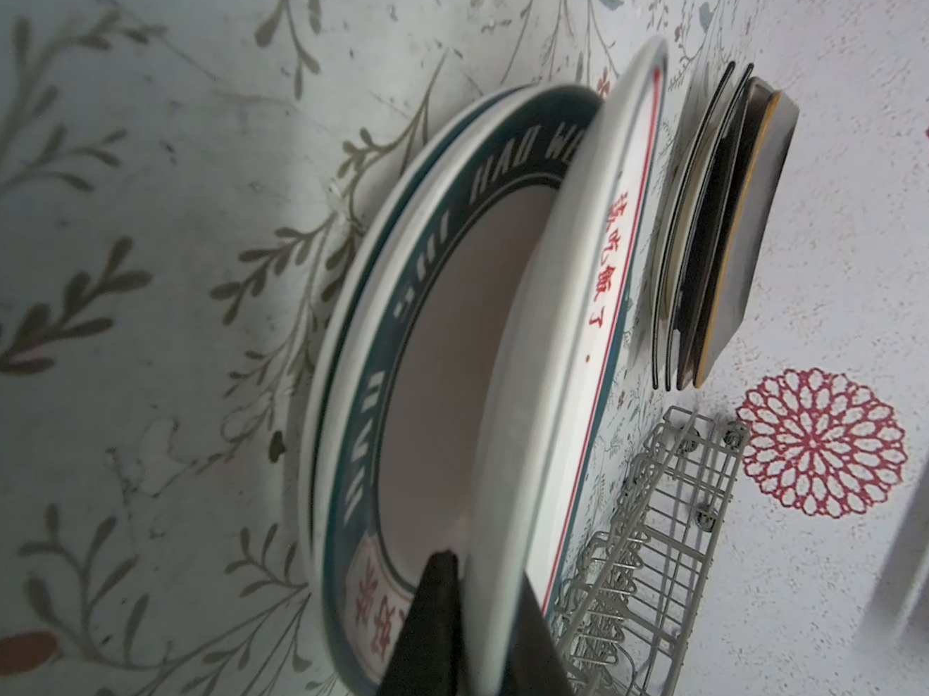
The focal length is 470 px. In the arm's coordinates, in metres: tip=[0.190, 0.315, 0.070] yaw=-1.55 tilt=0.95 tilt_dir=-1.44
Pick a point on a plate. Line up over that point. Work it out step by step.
Plate: pixel (560, 342)
Going straight down, the gripper lands at: (301, 470)
Error right in the image ≈ 0.003 m
Error up in the image ≈ 0.052 m
Image right, in the arm's axes = (cos(yaw), sin(yaw)) = (cos(-1.55), sin(-1.55)) = (0.021, -1.000)
Image up, in the arm's axes = (-sin(yaw), cos(yaw)) = (1.000, 0.021)
Move = error right × image right + error up × image up = 0.003 × (0.021, -1.000) + 0.052 × (1.000, 0.021) = (0.052, -0.002) m
Target = tip + move = (0.190, 0.315) + (0.052, -0.002) = (0.242, 0.313) m
Length of the move = √(0.052² + (-0.002)²) = 0.052 m
Lined up already (within 0.02 m)? 0.052 ≥ 0.02, so no
